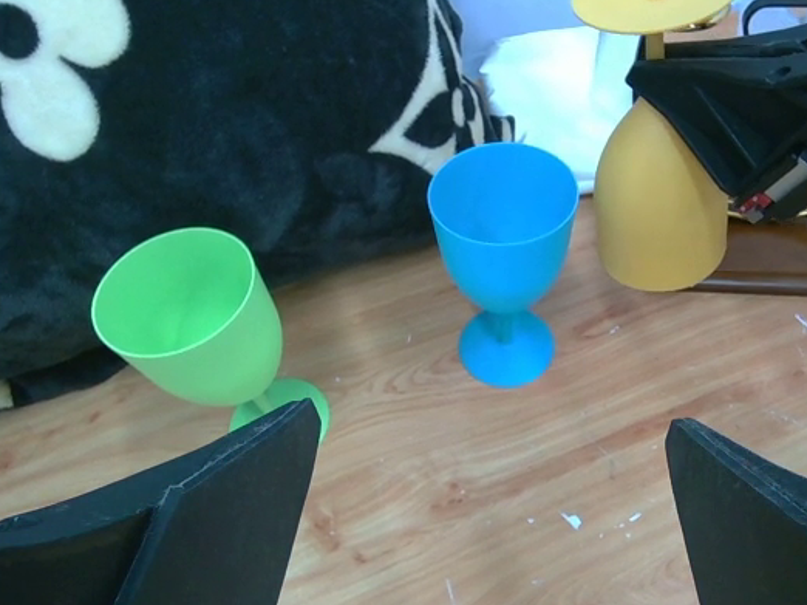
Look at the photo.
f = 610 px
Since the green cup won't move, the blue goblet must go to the left in the image to meet it.
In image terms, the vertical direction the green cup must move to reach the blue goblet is up.
